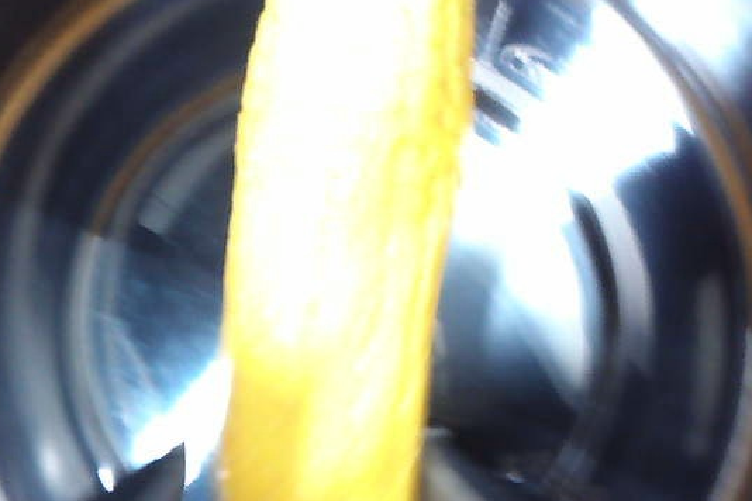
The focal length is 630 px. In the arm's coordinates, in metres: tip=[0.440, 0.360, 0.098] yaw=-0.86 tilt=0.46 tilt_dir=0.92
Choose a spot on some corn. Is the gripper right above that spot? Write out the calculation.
Corn: at (338, 289)
Where the gripper would land: (319, 475)
Gap right in the image ~ 0.005 m
Gap up in the image ~ 0.034 m
Image right, in the arm's axes = (cos(yaw), sin(yaw)) = (cos(-0.86), sin(-0.86)) = (0.652, -0.758)
Image up, in the arm's axes = (-sin(yaw), cos(yaw)) = (0.758, 0.652)
Move = gap right * image right + gap up * image up = 0.005 * (0.652, -0.758) + 0.034 * (0.758, 0.652) = (0.029, 0.018) m
New position = tip + move = (0.440, 0.360) + (0.029, 0.018) = (0.469, 0.378) m
Distance to move = sqrt(0.029**2 + 0.018**2) = 0.034 m
Lined up (within 0.02 m)? 0.034 >= 0.02, so no
